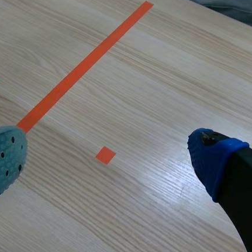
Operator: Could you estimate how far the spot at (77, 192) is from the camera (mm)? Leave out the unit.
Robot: 277
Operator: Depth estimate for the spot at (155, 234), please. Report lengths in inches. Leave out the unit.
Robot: 10.2
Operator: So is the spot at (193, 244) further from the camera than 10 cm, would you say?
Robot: yes
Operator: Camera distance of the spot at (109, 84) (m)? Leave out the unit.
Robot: 0.362
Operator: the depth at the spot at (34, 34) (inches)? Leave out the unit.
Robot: 15.9
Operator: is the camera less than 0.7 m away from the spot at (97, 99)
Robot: yes
